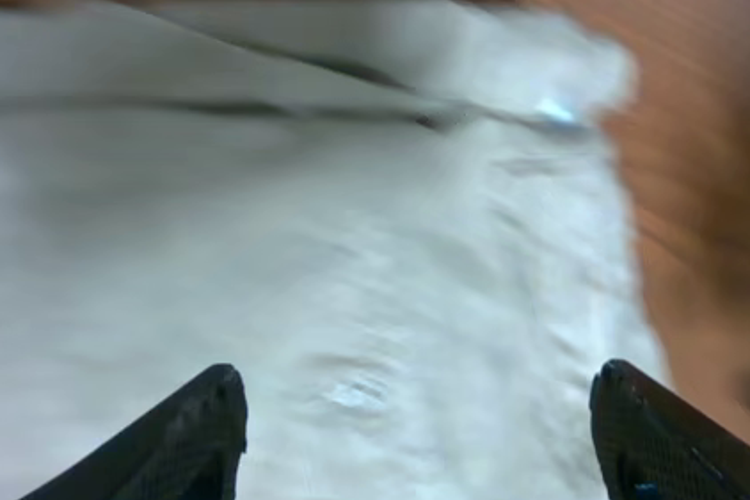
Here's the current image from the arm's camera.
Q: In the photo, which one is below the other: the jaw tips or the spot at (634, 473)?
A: the spot at (634, 473)
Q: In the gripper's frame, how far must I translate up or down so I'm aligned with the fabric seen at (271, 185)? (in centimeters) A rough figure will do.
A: down by 3
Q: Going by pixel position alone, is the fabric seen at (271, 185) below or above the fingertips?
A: above
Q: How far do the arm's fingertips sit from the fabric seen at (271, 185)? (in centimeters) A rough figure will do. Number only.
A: 15
